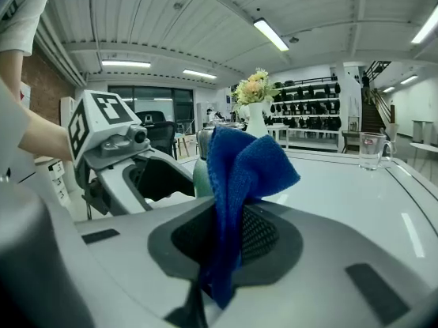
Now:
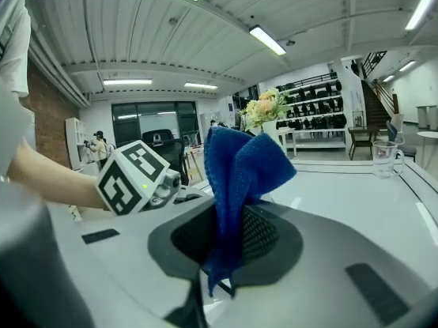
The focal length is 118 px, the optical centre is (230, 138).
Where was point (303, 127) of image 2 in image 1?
[297, 126]
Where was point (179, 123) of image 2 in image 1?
[175, 110]
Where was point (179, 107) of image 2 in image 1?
[176, 94]
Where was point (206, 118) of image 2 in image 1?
[202, 108]
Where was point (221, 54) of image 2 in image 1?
[223, 44]
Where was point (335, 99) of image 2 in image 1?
[332, 102]
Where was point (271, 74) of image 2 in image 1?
[272, 70]
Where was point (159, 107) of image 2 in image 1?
[156, 93]
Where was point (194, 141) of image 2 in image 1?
[188, 130]
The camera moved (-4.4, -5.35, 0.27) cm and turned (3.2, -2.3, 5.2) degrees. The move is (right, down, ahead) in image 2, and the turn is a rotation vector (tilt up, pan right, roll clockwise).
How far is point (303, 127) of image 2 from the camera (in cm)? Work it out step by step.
In image 1: (297, 126)
Lens distortion: too large to triangulate
Estimated depth ~ 307.9 cm
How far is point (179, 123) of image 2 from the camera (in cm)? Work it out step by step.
In image 1: (175, 110)
Lens distortion: small
Without the rotation = (175, 110) rotated by (-3.2, 2.3, -5.2) degrees = (179, 122)
Disparity in y = 122 - 123 = -1 px, too small to triangulate
Estimated depth ~ 429.2 cm
